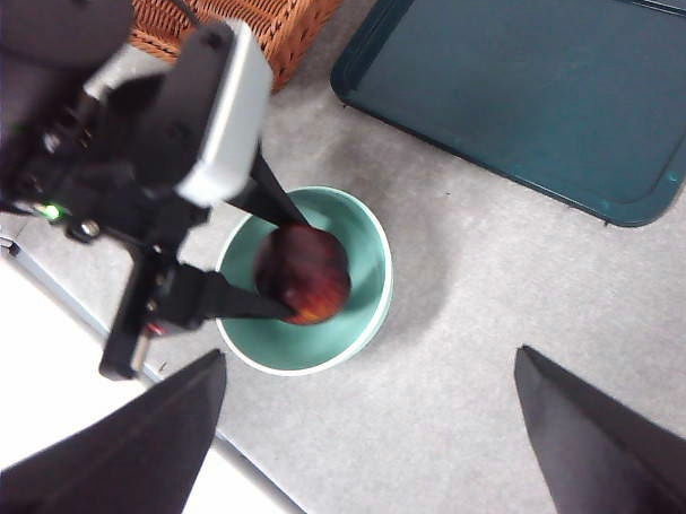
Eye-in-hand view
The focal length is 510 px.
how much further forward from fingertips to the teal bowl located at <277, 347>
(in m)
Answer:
0.175 m.
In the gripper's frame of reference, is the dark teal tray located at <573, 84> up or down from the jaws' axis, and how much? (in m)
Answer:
Up by 0.046 m.
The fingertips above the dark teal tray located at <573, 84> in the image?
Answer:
No.
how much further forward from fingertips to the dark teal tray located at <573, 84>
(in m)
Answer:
0.265 m.
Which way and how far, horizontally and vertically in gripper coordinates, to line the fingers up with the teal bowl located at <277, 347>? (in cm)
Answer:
Left by 6.0 cm / down by 10.8 cm.
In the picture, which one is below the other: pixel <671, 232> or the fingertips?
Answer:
The fingertips.
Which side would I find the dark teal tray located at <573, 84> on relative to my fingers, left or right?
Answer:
Right.
